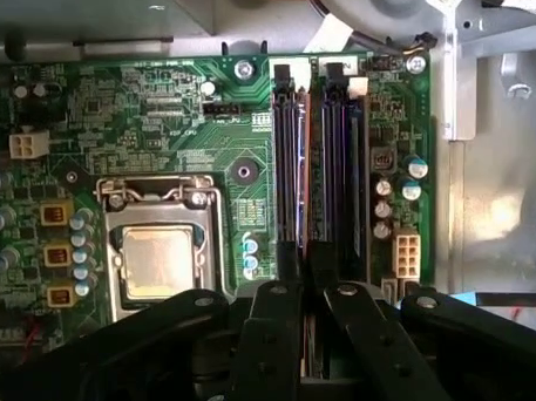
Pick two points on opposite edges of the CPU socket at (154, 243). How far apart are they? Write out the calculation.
Physical size ≈ 5.0 cm
Edge pixels: (107, 250), (221, 235)
Apparent size = √((221 − 107)² + (250 − 235)²) = 115 px
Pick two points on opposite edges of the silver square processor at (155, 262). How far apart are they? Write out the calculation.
Physical size ≈ 3.1 cm
Edge pixels: (124, 264), (194, 260)
Apparent size = √((194 − 124)² + (264 − 260)²) = 70 px
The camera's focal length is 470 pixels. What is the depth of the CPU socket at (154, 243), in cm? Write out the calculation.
Distance = focal length × physical size ÷ apparent size = 470 × 5.0 ÷ 115 = 20.4 cm
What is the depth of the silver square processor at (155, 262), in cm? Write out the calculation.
Distance = focal length × physical size ÷ apparent size = 470 × 3.1 ÷ 70 = 20.8 cm
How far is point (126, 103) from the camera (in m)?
0.198
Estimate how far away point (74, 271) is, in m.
0.198
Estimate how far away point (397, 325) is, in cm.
9.8
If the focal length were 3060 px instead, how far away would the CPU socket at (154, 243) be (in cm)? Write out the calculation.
Distance = focal length × physical size ÷ apparent size = 3060 × 5.0 ÷ 115 = 133.0 cm
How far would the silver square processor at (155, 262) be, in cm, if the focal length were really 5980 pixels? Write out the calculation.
Distance = focal length × physical size ÷ apparent size = 5980 × 3.1 ÷ 70 = 264.8 cm
